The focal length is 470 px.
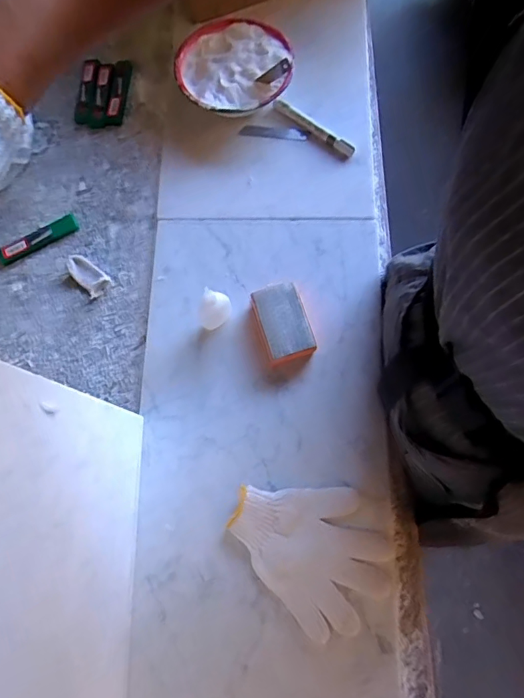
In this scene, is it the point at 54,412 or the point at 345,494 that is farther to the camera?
the point at 345,494

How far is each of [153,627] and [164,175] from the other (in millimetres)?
581

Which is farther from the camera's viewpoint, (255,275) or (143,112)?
(143,112)

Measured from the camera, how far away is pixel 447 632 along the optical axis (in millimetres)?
1277

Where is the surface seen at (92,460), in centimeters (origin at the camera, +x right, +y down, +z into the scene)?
(-16.3, 10.7, 45.7)

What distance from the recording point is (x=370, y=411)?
23.00 inches

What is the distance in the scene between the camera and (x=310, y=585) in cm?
52.9

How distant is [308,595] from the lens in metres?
0.527

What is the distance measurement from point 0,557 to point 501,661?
1.385m

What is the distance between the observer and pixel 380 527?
547mm

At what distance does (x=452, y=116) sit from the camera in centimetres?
148.4

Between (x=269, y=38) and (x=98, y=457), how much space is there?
61.4cm

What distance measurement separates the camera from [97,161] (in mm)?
703

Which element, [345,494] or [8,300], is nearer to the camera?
[345,494]

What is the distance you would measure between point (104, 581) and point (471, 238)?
0.440 m

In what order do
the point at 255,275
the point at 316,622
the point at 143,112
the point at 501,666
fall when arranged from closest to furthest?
the point at 316,622 < the point at 255,275 < the point at 143,112 < the point at 501,666

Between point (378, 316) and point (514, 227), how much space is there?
15.18 inches

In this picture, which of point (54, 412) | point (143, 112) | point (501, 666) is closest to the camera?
point (54, 412)

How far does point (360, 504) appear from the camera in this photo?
55.2 cm

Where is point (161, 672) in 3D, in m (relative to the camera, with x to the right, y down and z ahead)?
(-0.108, 0.349, 0.512)

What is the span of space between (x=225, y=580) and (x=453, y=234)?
0.448 metres

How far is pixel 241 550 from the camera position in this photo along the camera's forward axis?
54.2 centimetres

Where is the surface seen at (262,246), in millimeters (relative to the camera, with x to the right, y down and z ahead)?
(1, -139, 648)
